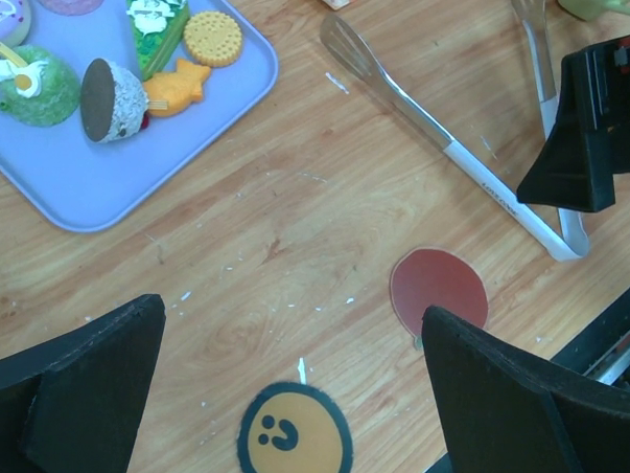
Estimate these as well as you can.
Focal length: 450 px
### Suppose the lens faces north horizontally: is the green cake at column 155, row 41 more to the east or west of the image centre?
west

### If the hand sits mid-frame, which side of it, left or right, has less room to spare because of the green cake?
left

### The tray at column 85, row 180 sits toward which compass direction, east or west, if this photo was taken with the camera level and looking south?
east

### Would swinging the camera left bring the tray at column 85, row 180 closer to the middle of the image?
yes

